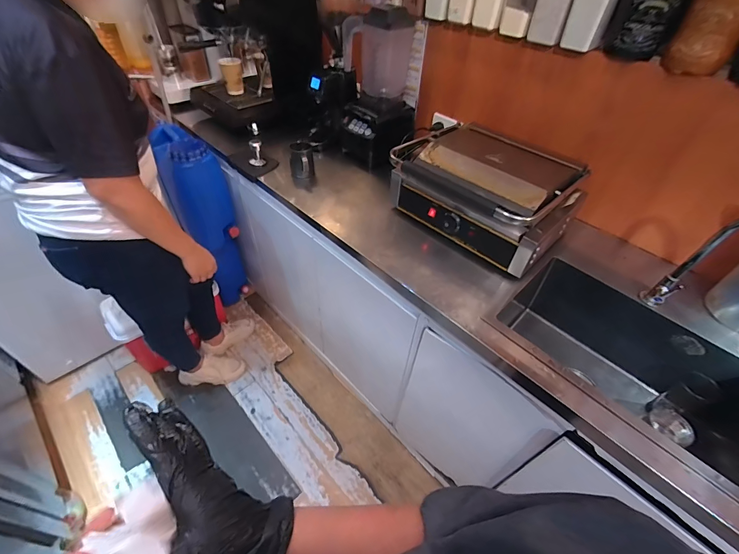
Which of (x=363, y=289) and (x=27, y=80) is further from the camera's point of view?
(x=363, y=289)

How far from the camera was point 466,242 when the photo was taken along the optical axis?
0.898 m

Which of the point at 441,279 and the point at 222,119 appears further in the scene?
the point at 222,119

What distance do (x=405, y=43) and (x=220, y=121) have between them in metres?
0.754

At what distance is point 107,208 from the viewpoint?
29.64 inches

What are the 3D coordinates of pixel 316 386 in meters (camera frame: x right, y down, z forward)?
(-0.218, 0.450, 1.393)

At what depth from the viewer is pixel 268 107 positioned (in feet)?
4.449

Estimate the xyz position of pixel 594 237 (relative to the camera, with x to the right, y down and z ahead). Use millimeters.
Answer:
(673, -119, 1017)

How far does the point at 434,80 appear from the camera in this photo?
1.183 m

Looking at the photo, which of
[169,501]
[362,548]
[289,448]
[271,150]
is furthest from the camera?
[271,150]

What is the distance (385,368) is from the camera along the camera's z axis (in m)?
1.066

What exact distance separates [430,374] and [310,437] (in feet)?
2.217

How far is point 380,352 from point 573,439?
53.8cm

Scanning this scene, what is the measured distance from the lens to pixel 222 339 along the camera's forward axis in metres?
1.552

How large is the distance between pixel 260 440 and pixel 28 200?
1.047 meters

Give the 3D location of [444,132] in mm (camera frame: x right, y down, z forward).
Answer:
(228, -439, 1035)

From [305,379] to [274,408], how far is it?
0.556ft

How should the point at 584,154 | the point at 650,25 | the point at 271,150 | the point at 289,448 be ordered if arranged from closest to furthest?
the point at 650,25 < the point at 584,154 < the point at 289,448 < the point at 271,150

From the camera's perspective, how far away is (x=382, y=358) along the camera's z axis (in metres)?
1.057

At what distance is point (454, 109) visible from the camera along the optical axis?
3.975ft

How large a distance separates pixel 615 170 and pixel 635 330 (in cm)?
47.5

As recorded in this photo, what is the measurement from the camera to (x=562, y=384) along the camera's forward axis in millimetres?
648
